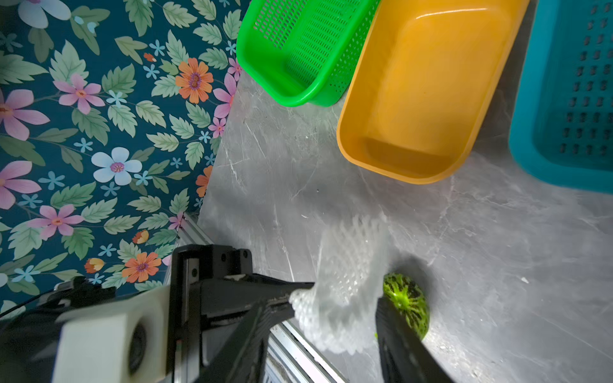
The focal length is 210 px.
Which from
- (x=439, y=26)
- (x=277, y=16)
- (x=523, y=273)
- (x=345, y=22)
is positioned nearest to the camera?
(x=523, y=273)

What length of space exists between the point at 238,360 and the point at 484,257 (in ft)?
0.939

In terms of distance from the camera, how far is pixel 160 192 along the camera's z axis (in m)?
0.611

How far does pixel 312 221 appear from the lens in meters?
0.388

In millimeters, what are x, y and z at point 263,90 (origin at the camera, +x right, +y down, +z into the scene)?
(-127, -218, 522)

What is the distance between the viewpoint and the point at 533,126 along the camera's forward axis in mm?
160

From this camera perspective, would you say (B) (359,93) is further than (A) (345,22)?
No

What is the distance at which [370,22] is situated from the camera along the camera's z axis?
0.296 meters

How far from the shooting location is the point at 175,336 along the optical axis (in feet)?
0.468

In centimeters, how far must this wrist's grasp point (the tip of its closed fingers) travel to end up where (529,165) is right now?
18.1

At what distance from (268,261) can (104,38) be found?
21.55 inches

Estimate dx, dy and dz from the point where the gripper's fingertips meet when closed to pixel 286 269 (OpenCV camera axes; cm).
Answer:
(-5.5, 9.6, 31.3)

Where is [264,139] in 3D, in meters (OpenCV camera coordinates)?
(-0.118, -0.102, 0.495)

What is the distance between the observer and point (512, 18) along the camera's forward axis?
0.831ft

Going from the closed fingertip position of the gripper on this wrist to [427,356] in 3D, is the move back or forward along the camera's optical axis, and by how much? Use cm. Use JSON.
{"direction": "back", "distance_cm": 3.1}

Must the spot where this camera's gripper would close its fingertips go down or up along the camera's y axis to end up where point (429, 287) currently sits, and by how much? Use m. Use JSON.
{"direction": "down", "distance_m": 0.070}

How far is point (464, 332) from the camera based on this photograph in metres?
0.249

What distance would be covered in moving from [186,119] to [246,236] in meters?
0.366

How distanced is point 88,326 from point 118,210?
62.9 centimetres

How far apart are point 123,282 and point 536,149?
35.11 inches

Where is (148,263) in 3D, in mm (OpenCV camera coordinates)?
(-505, 216, 646)

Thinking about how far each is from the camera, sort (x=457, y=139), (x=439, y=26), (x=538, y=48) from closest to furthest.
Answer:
(x=538, y=48)
(x=457, y=139)
(x=439, y=26)

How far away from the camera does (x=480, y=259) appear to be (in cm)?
24.9

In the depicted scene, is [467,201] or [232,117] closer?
[467,201]

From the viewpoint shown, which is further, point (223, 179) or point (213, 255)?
point (223, 179)

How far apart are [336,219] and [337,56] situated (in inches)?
8.88

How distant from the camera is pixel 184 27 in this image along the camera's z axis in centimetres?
53.1
